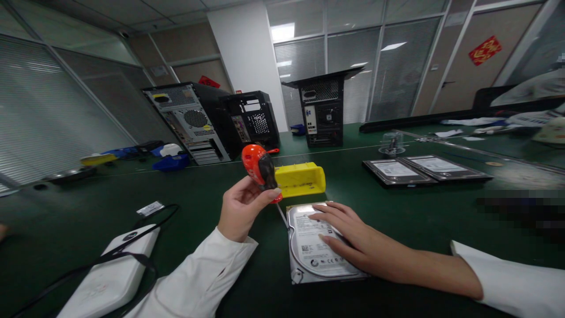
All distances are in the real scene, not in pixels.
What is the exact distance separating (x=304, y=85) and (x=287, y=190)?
51.8 centimetres

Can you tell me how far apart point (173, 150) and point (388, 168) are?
3.808ft

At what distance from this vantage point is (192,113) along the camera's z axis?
0.537m

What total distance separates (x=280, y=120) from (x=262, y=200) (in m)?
3.054

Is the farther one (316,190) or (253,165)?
(316,190)

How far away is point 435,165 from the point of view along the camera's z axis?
0.365m

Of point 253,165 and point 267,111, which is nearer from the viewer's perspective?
point 253,165

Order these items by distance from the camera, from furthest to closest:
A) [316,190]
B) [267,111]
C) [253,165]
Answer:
[267,111], [316,190], [253,165]

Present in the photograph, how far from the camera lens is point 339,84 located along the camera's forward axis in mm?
506

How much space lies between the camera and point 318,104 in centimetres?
57.0

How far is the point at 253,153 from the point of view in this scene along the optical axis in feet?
0.470

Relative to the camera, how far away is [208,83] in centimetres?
274.4

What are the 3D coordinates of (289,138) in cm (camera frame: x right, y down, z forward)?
(3.2, -20.0, 104.2)

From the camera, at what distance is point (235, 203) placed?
7.04 inches

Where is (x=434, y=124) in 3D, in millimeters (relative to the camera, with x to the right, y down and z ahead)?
(897, -269, 827)

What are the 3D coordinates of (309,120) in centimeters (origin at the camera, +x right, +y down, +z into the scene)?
(10.7, -22.6, 61.3)

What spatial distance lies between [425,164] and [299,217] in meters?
0.390

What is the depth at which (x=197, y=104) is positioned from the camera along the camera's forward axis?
0.515 m

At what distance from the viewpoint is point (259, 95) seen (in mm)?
556

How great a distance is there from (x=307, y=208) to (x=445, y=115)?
3.929 ft

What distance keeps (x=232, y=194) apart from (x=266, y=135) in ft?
1.722

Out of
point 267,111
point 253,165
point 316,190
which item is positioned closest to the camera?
point 253,165
